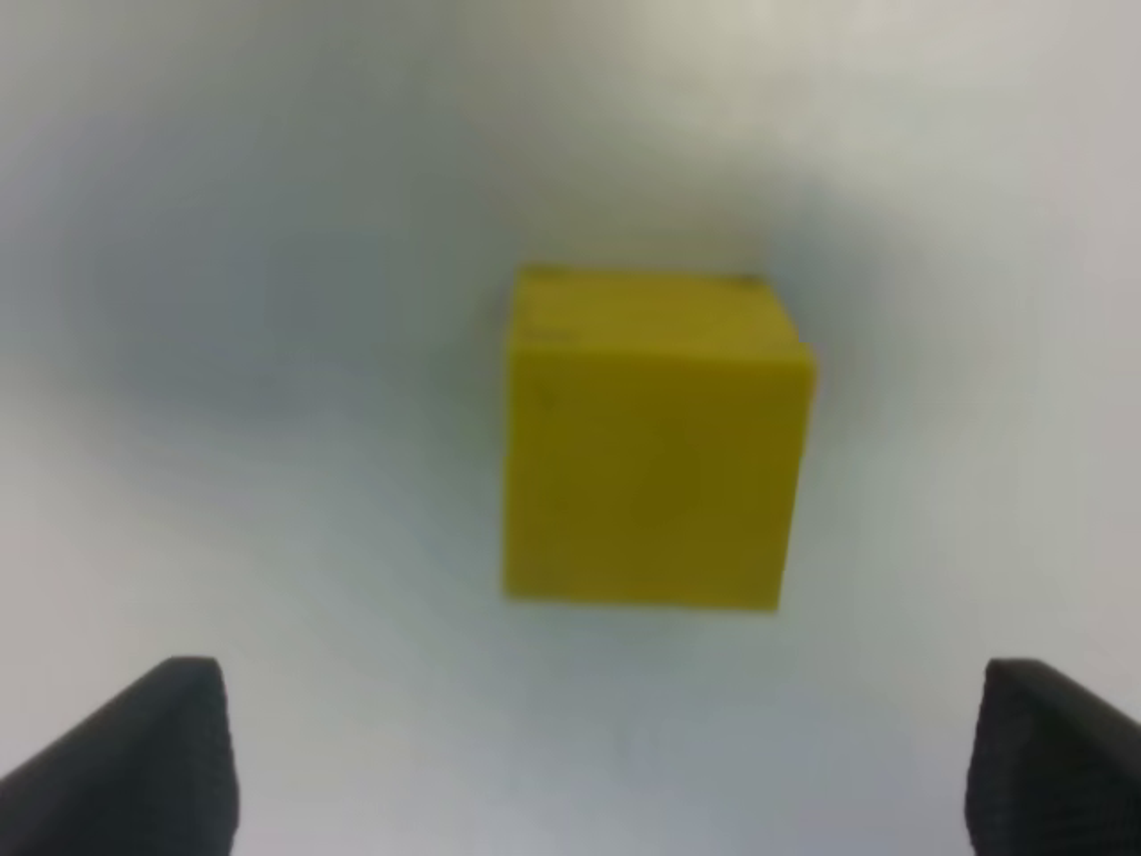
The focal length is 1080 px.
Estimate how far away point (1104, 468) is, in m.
0.177
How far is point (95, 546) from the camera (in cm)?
18.7
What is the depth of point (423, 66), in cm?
14.7
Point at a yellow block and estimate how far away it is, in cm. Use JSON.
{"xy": [651, 436], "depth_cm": 13.6}
